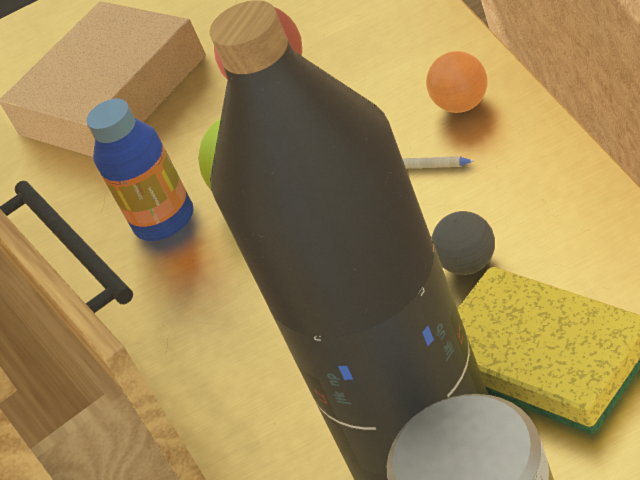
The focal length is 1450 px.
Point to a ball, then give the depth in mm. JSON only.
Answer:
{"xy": [463, 242], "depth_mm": 881}

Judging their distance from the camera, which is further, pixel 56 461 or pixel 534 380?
pixel 534 380

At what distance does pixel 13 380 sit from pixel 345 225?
0.382 m

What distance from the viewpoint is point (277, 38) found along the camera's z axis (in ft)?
2.011

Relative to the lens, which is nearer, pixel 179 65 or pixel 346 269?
pixel 346 269

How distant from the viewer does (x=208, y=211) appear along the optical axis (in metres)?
1.030

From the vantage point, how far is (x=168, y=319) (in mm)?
964

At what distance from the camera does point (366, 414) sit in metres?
0.732

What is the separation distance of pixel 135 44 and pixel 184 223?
188mm

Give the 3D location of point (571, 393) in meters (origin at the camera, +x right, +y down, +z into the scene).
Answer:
(0.137, 0.084, 0.788)

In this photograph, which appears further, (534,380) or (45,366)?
(45,366)

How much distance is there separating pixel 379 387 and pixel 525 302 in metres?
0.162

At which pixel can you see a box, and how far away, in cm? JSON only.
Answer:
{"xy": [102, 71], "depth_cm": 112.6}

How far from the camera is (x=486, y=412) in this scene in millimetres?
688

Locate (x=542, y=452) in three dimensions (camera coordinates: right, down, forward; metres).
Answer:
(0.103, 0.098, 0.671)

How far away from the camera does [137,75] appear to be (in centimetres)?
111.1

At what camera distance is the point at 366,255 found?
659 mm

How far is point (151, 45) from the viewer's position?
44.50 inches

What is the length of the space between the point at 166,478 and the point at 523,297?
23.3 cm
